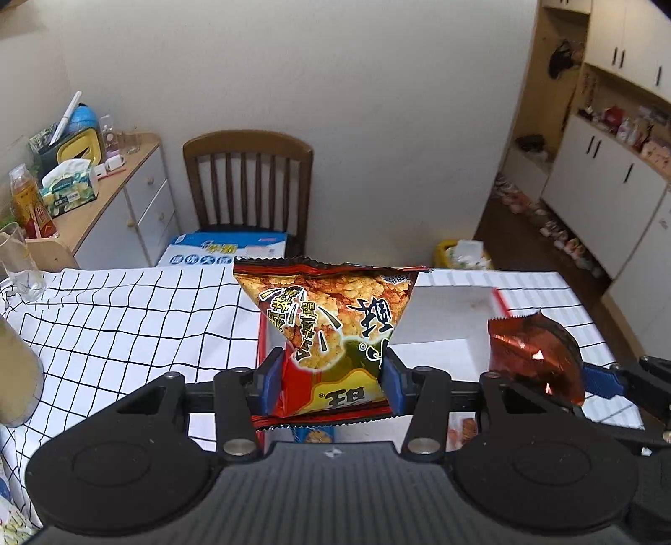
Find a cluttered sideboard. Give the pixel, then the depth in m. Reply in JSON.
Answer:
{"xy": [118, 197], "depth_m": 0.644}

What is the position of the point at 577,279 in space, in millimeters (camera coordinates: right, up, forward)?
(1728, -3, 1711)

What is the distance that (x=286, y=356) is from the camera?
12.9cm

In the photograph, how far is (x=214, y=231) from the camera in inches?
43.02

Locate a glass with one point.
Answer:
(19, 262)

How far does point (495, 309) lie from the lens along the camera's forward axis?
34.4cm

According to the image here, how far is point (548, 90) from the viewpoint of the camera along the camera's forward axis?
77.71 inches

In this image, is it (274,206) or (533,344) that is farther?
(274,206)

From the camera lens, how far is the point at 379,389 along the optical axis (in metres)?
0.133

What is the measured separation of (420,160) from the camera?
1.064 m

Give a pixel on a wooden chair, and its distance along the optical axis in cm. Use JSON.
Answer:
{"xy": [250, 185], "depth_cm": 104.0}

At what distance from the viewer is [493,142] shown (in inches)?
40.16

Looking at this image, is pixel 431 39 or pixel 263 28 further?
pixel 431 39

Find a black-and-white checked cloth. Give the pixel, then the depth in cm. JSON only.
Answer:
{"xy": [126, 319], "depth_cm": 39.7}

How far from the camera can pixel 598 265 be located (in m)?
1.675

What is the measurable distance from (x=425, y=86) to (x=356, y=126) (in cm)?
27.8

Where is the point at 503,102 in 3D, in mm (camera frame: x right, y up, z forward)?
(637, 653, 897)

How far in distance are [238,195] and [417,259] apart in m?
0.838

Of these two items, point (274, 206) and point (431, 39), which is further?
point (274, 206)

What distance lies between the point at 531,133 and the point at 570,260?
52.00 inches

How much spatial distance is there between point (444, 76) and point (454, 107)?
121mm
